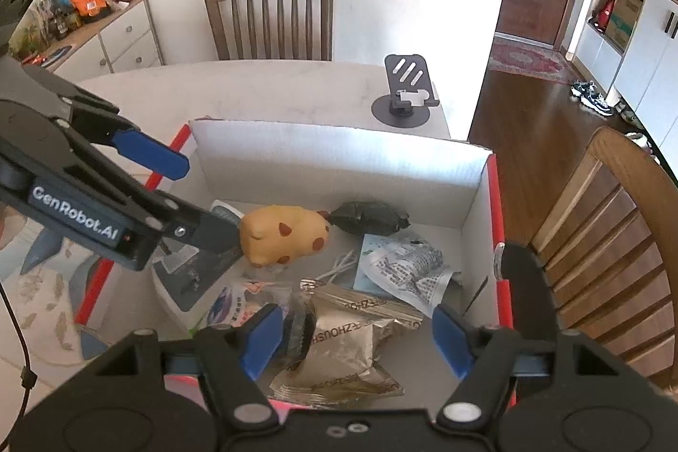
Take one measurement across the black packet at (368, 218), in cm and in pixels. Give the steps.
Actual span ≈ 3.1 cm
Endpoints: (368, 201), (368, 234)
Span in the image = 234 - 201 = 33 px
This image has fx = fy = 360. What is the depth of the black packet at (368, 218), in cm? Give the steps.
Distance = focal length × actual span / span in the image = 360 × 3.1 / 33 = 33.8 cm
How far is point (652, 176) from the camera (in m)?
0.414
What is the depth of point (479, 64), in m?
1.188
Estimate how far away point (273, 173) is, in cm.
34.0
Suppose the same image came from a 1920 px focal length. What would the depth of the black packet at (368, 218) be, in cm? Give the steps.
Distance = focal length × actual span / span in the image = 1920 × 3.1 / 33 = 180.4 cm
